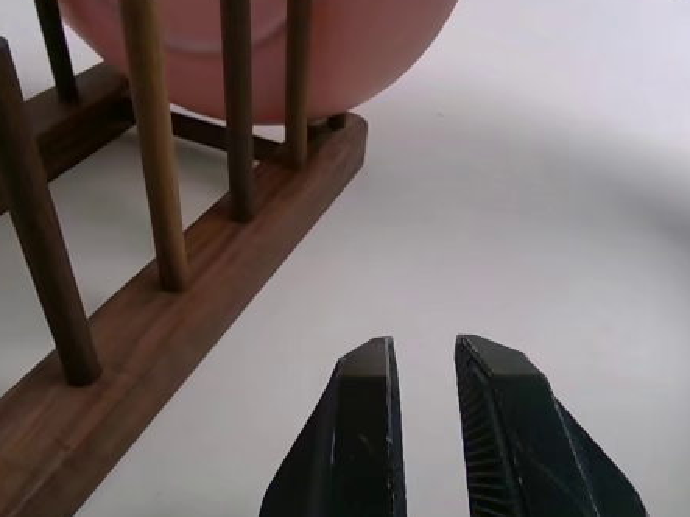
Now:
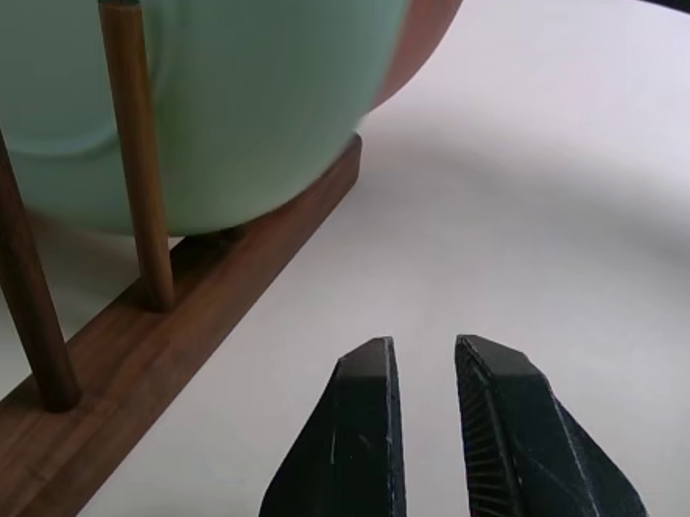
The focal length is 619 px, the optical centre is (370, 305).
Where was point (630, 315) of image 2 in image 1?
[631, 294]
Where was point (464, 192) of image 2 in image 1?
[469, 175]
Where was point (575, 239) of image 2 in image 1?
[578, 220]
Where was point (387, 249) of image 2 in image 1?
[393, 231]
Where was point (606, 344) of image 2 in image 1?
[608, 322]
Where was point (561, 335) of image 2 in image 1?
[564, 313]
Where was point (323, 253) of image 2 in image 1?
[331, 234]
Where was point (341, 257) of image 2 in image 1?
[349, 239]
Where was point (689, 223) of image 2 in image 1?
out of view
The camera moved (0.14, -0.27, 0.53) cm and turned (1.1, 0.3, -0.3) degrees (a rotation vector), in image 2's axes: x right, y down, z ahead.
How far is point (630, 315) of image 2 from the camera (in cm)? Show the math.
Match in image 1: (631, 294)
Lens distortion: small
Corrected for the turn = (631, 294) rotated by (-1.1, -0.3, 0.3) degrees = (627, 307)
Disparity in y = 307 - 315 = -8 px, too small to triangulate
Depth by eye: about 22.4 cm
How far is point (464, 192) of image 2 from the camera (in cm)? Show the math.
Match in image 1: (469, 175)
Lens distortion: small
Corrected for the turn = (469, 175) rotated by (-1.1, -0.3, 0.3) degrees = (466, 188)
Disparity in y = 188 - 192 = -4 px, too small to triangulate
Depth by eye: about 27.2 cm
